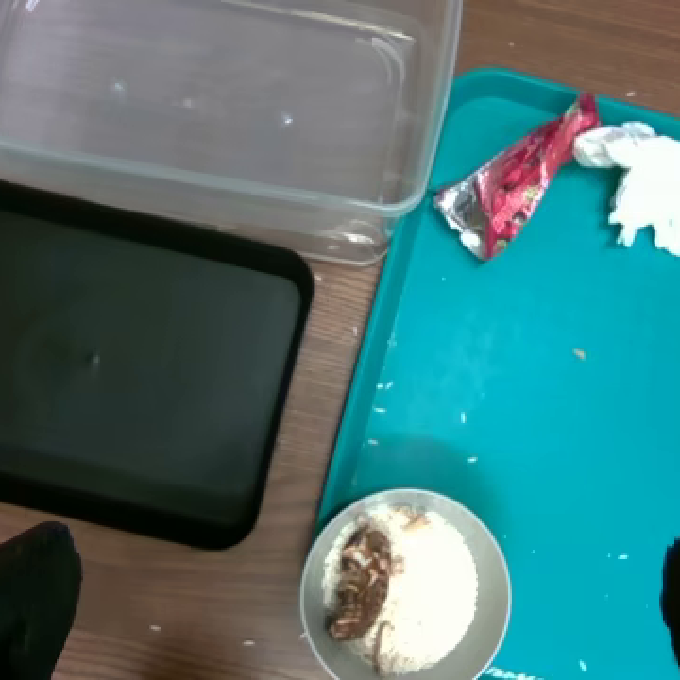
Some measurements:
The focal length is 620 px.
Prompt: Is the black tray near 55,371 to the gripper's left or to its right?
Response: left

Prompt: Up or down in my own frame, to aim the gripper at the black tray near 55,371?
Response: down

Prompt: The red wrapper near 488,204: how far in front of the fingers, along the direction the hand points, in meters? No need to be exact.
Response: approximately 0.33 meters

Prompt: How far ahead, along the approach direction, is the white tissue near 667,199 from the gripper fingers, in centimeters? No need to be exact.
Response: approximately 33 centimeters

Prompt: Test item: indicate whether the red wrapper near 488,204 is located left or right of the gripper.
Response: right

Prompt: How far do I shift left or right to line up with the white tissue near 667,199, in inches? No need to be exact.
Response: right by 8 inches

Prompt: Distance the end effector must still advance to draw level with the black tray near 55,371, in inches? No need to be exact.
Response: approximately 11 inches

